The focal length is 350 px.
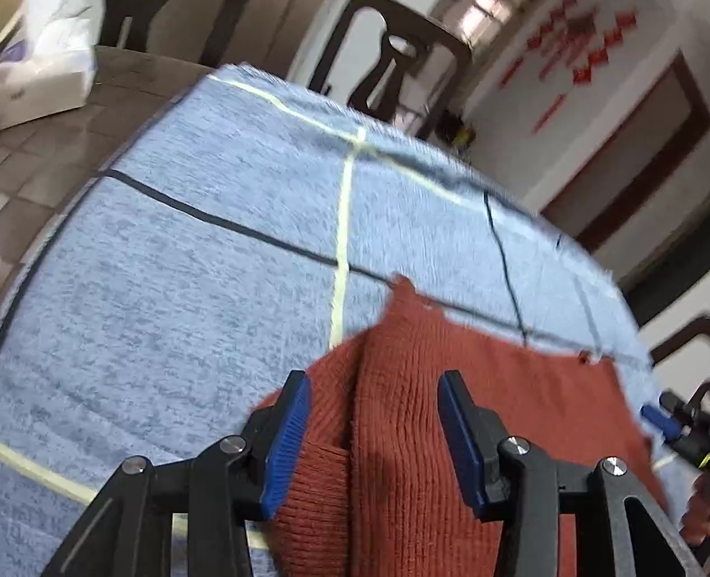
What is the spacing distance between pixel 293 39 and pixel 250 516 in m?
0.937

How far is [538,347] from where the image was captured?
266 millimetres

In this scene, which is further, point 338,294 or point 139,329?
point 338,294

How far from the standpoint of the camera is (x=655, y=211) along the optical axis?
193.4 centimetres

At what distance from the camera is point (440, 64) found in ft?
11.340

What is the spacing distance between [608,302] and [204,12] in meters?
0.840

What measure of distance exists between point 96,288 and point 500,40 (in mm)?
3818

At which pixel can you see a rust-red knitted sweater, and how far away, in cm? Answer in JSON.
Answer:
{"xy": [534, 398], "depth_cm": 21.0}

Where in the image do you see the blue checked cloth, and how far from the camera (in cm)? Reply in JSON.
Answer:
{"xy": [181, 268], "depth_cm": 15.6}

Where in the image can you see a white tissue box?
[40, 82]

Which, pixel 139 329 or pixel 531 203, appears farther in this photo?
pixel 531 203

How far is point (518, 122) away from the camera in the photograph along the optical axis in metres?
2.299

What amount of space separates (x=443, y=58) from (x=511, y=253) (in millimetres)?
4218

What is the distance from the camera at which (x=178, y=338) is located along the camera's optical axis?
0.446ft

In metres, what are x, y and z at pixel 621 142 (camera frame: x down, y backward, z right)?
(-1.229, -2.061, 2.209)

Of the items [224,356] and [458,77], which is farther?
[458,77]

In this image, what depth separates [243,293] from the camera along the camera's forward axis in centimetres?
16.7

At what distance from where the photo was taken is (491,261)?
1.007 feet

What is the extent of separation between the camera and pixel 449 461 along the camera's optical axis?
0.467 feet

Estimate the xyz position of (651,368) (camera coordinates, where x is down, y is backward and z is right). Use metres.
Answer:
(0.135, -0.406, 0.491)
